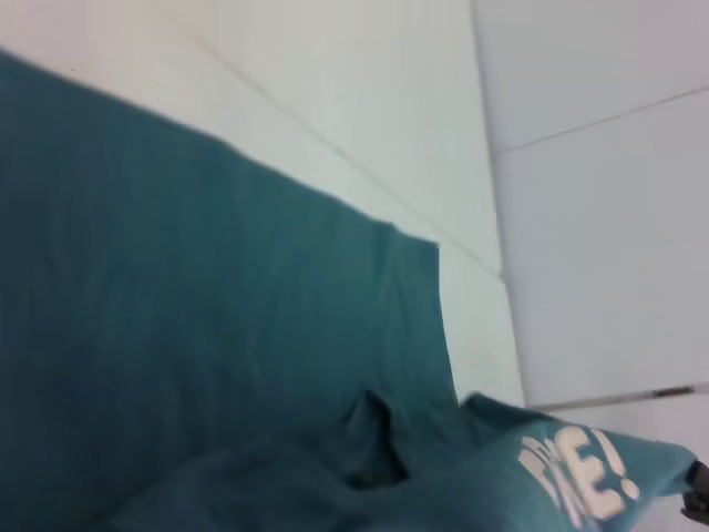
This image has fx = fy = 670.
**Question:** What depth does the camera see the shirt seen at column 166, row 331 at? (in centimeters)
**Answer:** 35.3

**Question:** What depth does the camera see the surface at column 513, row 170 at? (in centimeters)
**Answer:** 100.0

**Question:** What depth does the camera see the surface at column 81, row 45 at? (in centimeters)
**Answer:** 34.7

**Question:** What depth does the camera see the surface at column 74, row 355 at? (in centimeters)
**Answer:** 30.0

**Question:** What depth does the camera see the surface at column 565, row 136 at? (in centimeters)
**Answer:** 96.6

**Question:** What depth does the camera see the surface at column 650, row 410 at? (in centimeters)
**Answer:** 82.7

